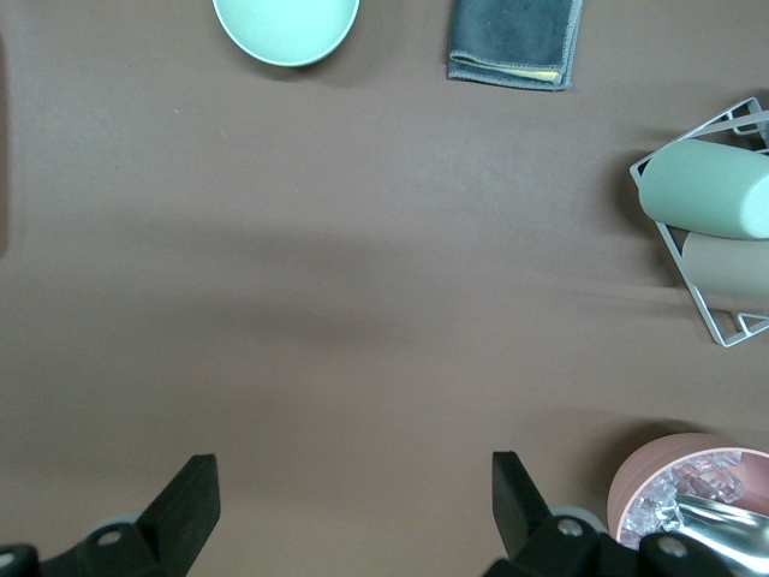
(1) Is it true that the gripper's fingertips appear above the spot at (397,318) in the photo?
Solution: no
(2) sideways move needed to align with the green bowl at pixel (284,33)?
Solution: 8.9 centimeters left
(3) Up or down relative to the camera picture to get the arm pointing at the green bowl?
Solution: up
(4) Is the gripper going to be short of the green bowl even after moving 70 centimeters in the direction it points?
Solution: no
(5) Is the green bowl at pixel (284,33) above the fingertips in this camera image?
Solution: yes
